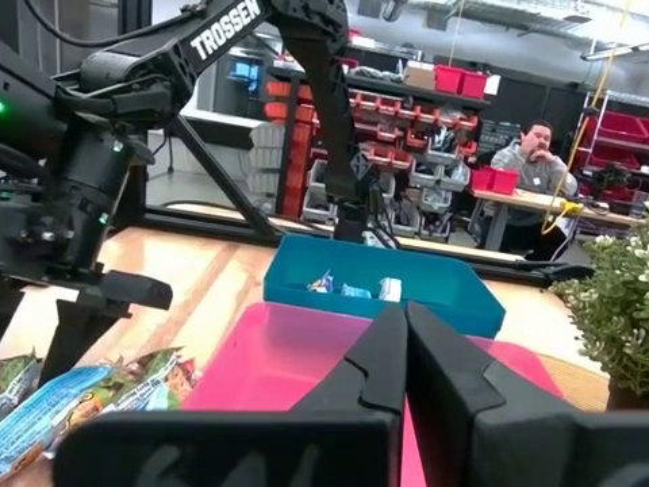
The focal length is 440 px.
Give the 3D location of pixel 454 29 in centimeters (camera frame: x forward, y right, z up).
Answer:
(402.4, 123.2, 201.8)

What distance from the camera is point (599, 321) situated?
298 millimetres

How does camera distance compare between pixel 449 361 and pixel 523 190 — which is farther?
pixel 523 190

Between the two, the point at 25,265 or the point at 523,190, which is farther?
the point at 523,190

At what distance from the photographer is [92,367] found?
345 mm

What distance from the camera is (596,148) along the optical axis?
346.2 cm

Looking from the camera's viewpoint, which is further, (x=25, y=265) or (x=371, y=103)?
(x=371, y=103)

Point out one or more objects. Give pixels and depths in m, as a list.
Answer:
- person (540, 150): 2.308 m

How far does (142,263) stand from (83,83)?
28.0 centimetres

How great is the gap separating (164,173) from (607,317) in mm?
3782

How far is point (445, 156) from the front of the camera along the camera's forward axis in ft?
6.772

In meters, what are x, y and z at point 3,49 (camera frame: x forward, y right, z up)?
(0.301, -0.208, 0.126)

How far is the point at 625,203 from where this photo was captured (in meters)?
2.409

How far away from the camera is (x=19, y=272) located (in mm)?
306

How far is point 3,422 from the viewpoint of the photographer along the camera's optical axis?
0.926 ft

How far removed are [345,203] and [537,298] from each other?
344 mm

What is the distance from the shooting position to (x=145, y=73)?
1.167 feet

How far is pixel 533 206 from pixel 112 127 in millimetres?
2109
